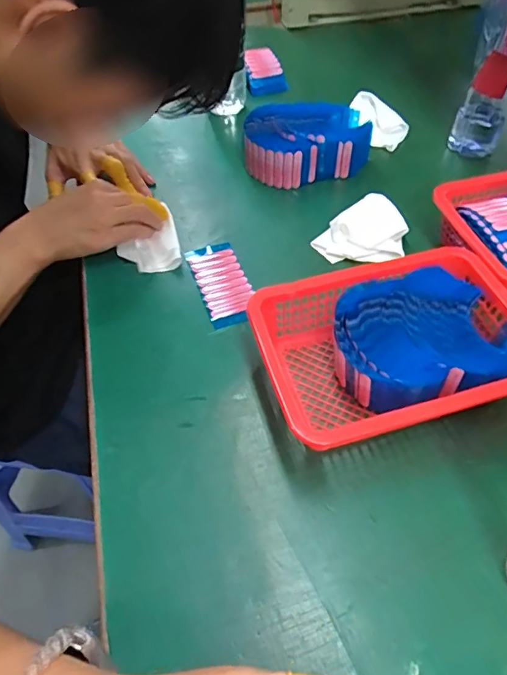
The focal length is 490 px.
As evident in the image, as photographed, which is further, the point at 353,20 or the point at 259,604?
the point at 353,20

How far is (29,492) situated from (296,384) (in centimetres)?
88.6

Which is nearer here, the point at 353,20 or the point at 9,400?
the point at 9,400

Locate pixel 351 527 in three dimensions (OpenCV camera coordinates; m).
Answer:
(0.073, 0.142, 0.368)

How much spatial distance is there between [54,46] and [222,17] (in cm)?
13.7

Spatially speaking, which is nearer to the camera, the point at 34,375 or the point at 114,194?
the point at 114,194

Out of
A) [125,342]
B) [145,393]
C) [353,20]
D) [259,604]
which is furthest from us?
[353,20]

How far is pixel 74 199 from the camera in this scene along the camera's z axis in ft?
1.644

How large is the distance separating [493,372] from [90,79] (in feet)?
1.298

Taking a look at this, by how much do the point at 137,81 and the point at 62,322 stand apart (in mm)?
327

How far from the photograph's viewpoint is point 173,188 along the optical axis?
63.5 centimetres

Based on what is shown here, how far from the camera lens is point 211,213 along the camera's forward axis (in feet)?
1.977

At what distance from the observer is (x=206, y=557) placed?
35.7 centimetres

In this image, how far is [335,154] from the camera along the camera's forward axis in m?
0.618

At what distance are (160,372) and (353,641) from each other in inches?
10.30

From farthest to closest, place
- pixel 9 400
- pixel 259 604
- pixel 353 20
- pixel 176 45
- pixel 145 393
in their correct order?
1. pixel 353 20
2. pixel 9 400
3. pixel 145 393
4. pixel 176 45
5. pixel 259 604

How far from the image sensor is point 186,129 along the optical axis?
0.690 metres

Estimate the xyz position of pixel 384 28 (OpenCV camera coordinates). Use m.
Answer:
(0.273, -0.644, 1.005)

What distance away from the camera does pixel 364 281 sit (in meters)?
0.444

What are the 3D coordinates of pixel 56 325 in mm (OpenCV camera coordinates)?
(-250, -15, 619)

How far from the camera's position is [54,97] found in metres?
0.430

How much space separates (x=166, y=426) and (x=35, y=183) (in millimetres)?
509

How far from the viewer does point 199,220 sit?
23.36 inches
